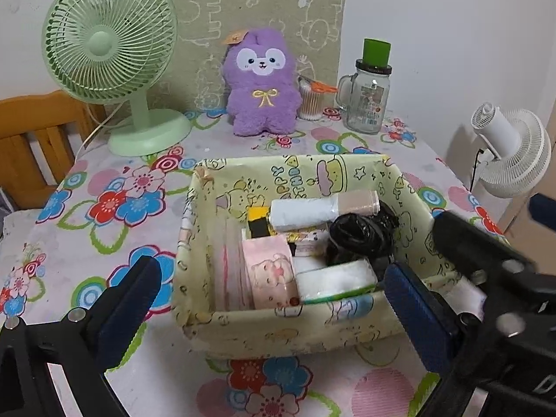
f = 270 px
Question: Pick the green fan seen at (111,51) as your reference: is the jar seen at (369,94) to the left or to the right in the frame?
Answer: right

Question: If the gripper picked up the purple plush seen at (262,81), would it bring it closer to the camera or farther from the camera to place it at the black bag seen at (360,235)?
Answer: closer

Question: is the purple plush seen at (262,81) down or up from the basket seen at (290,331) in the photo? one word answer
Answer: up

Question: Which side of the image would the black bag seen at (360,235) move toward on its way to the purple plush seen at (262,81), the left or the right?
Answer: left

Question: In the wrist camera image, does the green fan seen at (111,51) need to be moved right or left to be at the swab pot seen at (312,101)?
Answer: right

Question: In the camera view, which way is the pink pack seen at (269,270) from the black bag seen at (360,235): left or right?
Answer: left

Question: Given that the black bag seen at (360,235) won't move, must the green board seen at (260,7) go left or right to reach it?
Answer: right

